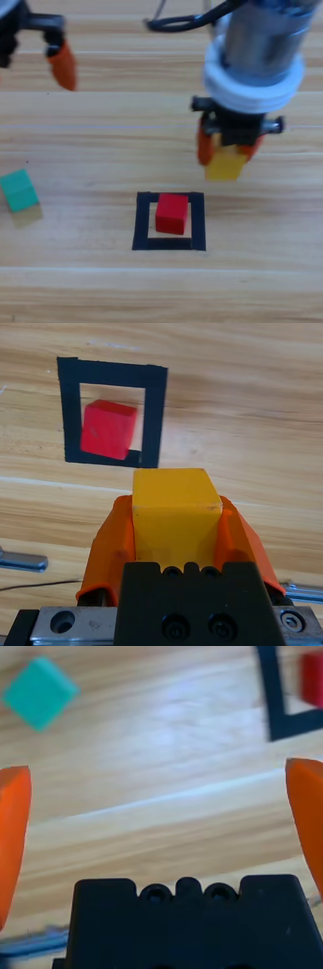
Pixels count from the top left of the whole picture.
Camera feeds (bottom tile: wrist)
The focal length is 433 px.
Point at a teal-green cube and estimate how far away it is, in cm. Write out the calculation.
Location: (39, 691)
Edge pixels: (19, 673), (62, 711)
Size in the image = √((62 − 19)² + (711 − 673)²) = 57 px
Real size ≈ 4.1 cm
Distance = focal length × real size / size in the image = 433 × 4.1 / 57 = 31.1 cm
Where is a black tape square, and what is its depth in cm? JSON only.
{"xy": [266, 676], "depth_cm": 35.9}
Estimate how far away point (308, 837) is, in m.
0.126
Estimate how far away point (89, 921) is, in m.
0.073
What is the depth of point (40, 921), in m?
0.422
